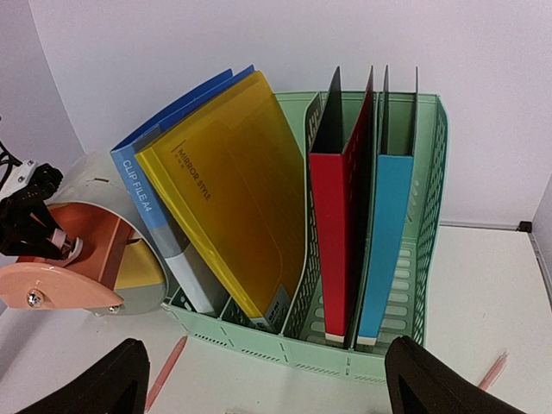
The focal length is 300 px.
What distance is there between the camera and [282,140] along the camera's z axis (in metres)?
0.405

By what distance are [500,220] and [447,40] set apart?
0.381m

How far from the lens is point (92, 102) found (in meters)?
0.637

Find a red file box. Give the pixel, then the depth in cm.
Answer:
(341, 224), 19.1 cm

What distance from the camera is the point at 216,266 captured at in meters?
0.280

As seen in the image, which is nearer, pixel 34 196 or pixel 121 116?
pixel 34 196

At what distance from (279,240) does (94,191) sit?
9.76 inches

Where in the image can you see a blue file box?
(388, 232)

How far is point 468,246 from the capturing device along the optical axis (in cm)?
45.4

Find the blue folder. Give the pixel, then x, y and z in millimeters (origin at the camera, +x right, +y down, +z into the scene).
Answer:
(142,185), at (-109, -19, 238)

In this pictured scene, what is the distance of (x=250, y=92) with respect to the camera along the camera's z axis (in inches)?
13.76

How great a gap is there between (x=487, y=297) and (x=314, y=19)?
0.516 m

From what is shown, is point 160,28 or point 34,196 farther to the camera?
point 160,28

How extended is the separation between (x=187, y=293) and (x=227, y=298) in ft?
0.231

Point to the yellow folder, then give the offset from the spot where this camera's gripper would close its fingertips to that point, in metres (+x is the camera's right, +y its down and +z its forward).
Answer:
[225, 190], offset (-0.043, -0.069, 0.196)

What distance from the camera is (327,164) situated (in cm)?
16.5

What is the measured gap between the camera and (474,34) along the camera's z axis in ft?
1.043

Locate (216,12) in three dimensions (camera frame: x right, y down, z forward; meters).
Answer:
(-0.090, -0.333, 0.426)

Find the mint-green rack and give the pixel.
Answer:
(423, 259)

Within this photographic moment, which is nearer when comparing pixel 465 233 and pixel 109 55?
pixel 465 233

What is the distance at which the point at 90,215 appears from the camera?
1.206 feet

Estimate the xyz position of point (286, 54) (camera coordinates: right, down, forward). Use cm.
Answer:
(2.8, -25.2, 44.5)
